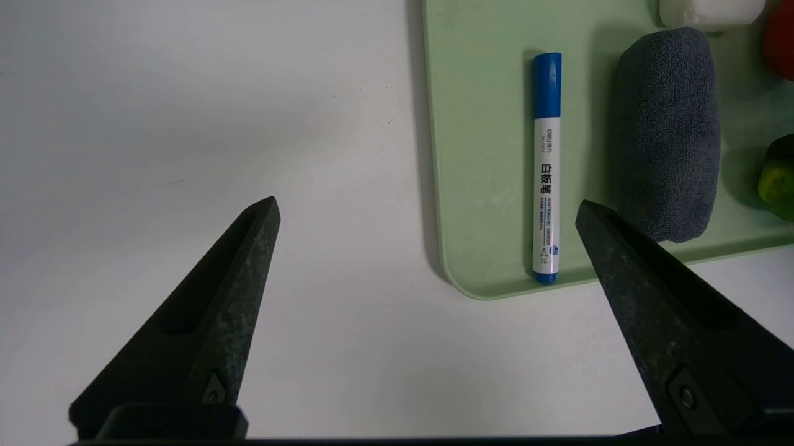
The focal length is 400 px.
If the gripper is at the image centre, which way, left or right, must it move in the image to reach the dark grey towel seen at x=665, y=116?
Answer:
Right
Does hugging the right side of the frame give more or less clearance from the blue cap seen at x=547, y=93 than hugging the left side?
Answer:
Less
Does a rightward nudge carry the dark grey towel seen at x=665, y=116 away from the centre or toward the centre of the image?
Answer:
Away from the centre
